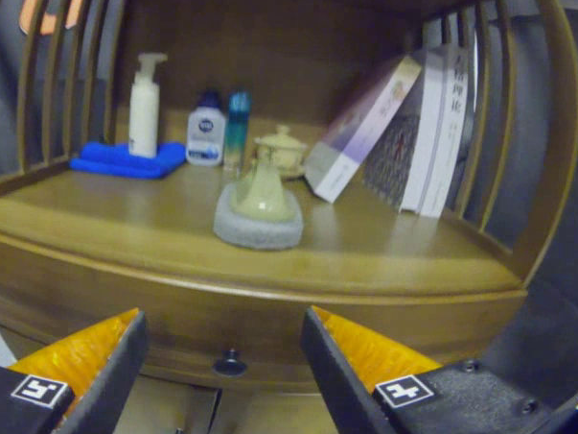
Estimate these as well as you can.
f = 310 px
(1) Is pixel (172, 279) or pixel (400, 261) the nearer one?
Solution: Pixel (172, 279).
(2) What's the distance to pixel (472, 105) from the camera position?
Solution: 32.7 cm.
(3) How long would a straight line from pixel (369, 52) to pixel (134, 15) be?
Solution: 42.7 cm.
